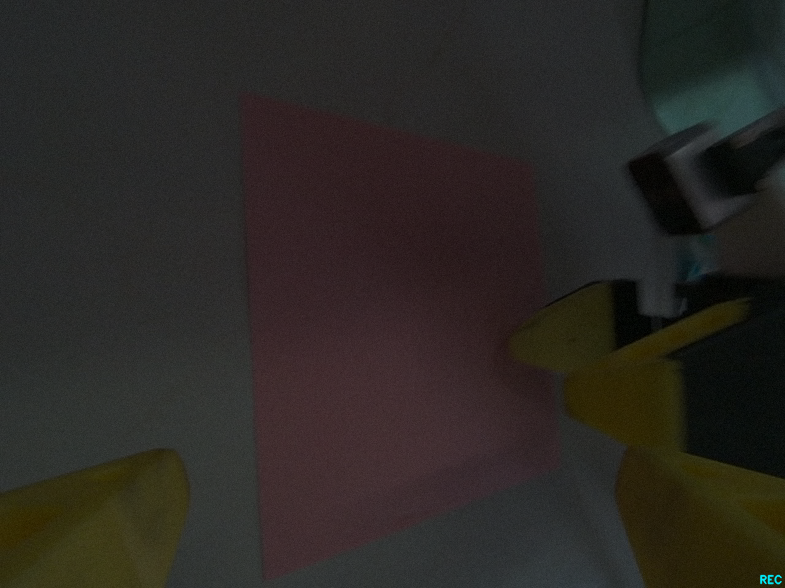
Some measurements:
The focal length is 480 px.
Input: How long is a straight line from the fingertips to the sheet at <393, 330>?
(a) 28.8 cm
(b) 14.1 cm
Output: b
